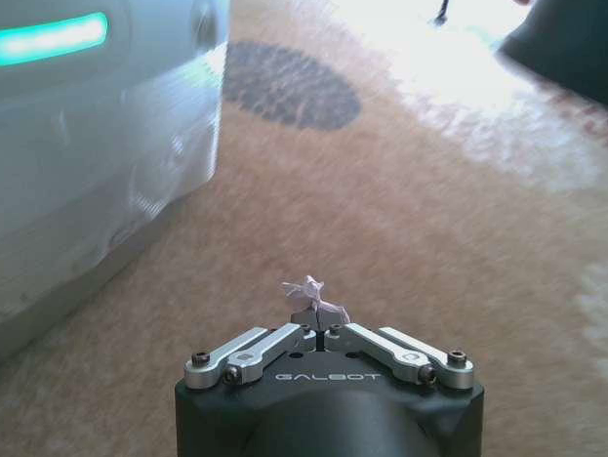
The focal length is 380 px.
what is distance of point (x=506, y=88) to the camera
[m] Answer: Close to 0.889 metres.
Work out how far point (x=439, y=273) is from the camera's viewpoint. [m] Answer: 0.396 metres from the camera.
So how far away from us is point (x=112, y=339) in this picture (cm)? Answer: Estimated at 25.0 centimetres.
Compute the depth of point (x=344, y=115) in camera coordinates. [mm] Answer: It's about 562 millimetres away.
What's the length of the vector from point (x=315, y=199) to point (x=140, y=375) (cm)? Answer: approx 24.5 centimetres
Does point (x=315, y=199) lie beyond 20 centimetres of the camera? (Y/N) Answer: Y
